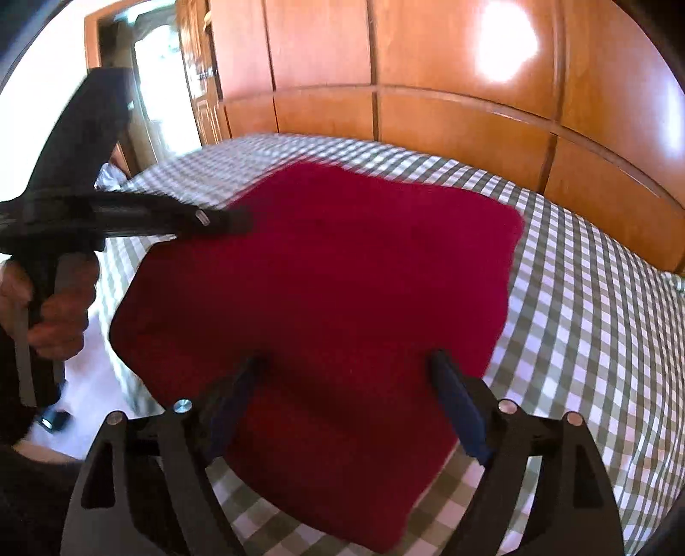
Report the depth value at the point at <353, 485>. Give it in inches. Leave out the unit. 3.6
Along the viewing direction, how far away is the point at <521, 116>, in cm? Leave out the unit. 32.1
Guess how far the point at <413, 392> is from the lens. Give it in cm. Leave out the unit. 11.6
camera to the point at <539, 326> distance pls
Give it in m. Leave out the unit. 0.184
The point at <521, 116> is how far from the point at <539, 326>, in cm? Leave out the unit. 39.1
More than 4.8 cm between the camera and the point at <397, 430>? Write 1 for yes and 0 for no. 1
